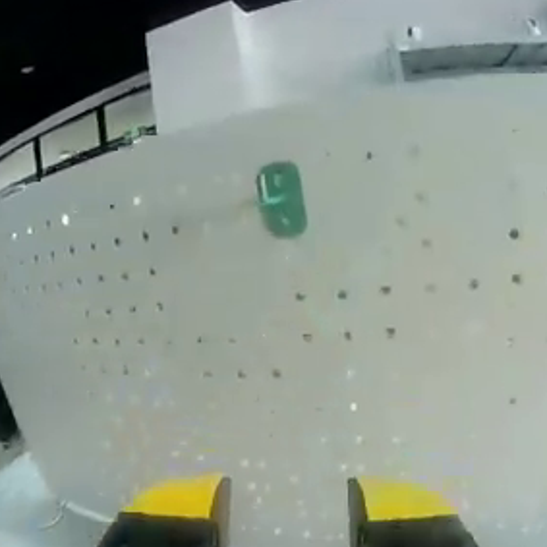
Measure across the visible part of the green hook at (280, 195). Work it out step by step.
True size ~ 4.3 cm
Opposite edges: (275, 164), (287, 236)
Size in the image = sqrt((287 - 275)**2 + (236 - 164)**2) = 73 px
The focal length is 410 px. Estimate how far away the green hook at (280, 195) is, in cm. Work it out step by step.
Depth = focal length * true size / size in the image = 410 * 4.3 / 73 = 24.2 cm
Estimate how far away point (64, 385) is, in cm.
33.5
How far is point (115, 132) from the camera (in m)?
3.645
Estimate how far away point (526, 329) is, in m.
0.209
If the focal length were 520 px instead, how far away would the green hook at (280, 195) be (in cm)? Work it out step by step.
Depth = focal length * true size / size in the image = 520 * 4.3 / 73 = 30.6 cm
